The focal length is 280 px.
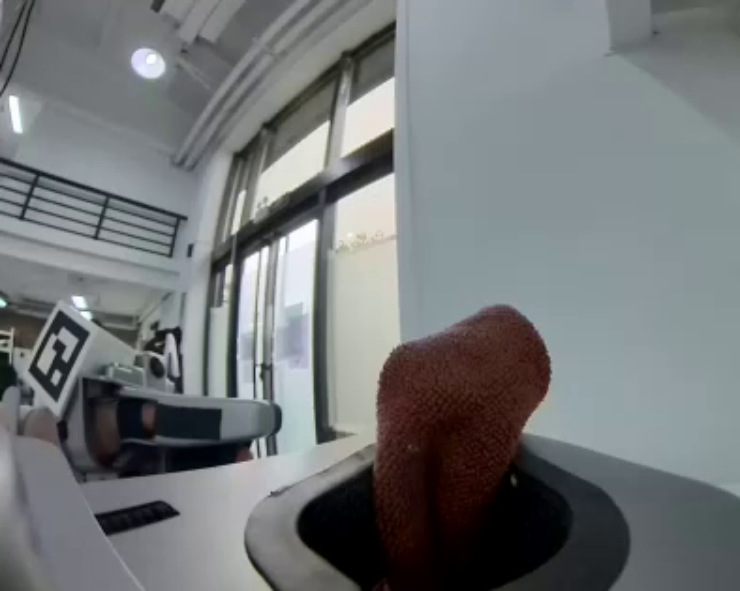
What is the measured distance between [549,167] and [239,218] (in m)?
3.48

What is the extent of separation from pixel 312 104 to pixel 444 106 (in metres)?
2.49

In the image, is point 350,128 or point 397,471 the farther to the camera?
point 350,128

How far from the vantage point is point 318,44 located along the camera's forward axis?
8.955 ft

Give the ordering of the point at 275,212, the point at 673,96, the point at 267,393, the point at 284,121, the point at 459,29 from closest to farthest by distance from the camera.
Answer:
the point at 673,96
the point at 459,29
the point at 267,393
the point at 275,212
the point at 284,121

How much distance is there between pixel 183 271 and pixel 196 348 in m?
1.14

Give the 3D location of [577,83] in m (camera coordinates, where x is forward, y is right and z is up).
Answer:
(0.779, 0.789, 0.884)

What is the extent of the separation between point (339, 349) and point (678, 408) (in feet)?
5.83

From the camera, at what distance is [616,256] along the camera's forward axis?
2.139 feet

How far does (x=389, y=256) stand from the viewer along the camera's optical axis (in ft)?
5.66

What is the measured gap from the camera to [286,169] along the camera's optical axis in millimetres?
2917

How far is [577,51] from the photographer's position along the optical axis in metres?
0.78

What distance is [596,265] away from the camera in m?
0.69

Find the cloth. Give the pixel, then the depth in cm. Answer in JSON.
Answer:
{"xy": [457, 415], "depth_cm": 6.1}

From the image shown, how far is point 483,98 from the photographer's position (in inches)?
42.27

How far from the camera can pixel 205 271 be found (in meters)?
3.77

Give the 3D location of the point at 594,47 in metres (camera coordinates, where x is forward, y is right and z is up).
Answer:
(0.727, 0.894, 1.103)

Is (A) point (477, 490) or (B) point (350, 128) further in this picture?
(B) point (350, 128)
